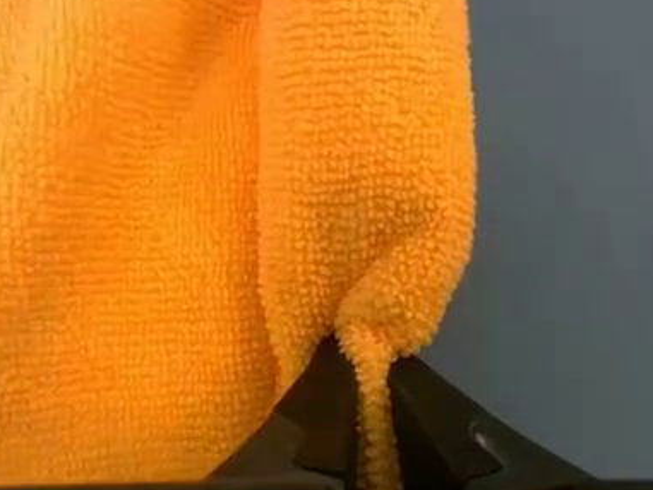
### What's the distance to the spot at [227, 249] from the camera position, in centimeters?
11.6 centimeters

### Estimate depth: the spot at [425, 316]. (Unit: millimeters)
98 millimeters

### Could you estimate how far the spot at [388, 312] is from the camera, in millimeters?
97 millimeters

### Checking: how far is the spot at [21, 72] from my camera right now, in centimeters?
11.2 centimeters

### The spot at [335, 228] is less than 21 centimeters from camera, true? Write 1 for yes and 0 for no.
1

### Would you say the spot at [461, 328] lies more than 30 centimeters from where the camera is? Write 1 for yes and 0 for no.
0

